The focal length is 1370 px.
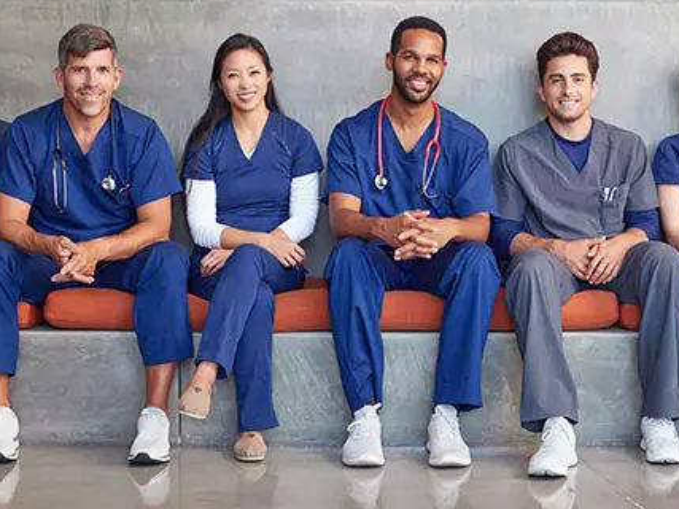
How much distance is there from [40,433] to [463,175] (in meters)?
1.35

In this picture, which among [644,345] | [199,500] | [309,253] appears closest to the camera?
[199,500]

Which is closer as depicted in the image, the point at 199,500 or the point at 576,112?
the point at 199,500

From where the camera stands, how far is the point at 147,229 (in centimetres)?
376

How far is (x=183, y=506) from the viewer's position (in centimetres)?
295

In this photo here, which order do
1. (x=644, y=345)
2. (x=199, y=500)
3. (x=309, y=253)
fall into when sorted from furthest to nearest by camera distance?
1. (x=309, y=253)
2. (x=644, y=345)
3. (x=199, y=500)

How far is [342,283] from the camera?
3543 mm

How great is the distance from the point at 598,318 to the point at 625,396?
8.6 inches

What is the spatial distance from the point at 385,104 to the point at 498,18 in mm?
661

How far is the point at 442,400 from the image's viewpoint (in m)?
3.50

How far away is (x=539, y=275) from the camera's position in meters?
3.49

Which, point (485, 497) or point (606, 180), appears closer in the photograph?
point (485, 497)

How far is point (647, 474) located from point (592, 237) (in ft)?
2.61

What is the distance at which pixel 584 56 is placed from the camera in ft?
13.0

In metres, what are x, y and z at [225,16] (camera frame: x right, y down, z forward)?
(-0.37, -0.77, 4.41)

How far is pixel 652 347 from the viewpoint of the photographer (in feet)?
11.7

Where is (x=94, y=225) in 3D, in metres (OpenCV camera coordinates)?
(-0.68, -0.08, 3.83)

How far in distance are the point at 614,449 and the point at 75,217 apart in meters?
1.60

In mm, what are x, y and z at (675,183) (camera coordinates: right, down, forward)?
(978, -206, 3972)

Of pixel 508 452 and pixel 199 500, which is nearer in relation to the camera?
pixel 199 500

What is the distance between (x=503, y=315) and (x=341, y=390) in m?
0.47

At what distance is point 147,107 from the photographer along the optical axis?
440 centimetres

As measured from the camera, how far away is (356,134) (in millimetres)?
3897
